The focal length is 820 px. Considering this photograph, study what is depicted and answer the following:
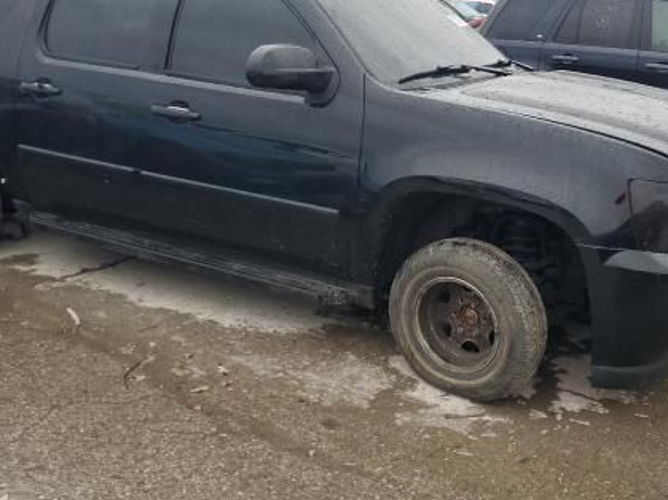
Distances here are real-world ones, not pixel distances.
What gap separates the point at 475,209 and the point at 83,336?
6.54 feet

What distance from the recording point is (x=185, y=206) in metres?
4.03

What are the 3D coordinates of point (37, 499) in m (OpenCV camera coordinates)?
(-0.99, 0.83, 2.77)

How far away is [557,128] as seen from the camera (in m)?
3.17

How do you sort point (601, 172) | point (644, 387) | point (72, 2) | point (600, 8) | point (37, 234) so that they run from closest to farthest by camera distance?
point (601, 172) < point (644, 387) < point (72, 2) < point (37, 234) < point (600, 8)

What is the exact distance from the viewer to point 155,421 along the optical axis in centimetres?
328

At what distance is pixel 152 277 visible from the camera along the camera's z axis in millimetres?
4824

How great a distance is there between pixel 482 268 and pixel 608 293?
50 centimetres

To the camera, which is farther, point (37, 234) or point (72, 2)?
point (37, 234)

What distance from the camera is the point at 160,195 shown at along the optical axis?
409 centimetres

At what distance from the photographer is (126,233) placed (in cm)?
439

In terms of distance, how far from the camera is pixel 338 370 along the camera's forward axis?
3.77m

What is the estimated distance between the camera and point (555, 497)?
2.88 m

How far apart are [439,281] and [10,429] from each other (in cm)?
181

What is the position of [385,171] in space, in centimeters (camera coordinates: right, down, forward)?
(22, -34, 345)

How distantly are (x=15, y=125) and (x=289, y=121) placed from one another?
181 cm

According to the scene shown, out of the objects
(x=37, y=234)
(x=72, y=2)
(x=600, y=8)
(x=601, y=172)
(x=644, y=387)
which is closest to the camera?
(x=601, y=172)

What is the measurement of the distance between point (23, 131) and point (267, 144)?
1638mm

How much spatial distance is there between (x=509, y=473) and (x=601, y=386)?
1.88ft

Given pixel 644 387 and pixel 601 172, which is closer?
pixel 601 172

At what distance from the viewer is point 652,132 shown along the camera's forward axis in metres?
3.27

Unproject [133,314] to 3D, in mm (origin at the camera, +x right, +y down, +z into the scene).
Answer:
(-1051, 335, 4299)

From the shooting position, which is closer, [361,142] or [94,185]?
[361,142]
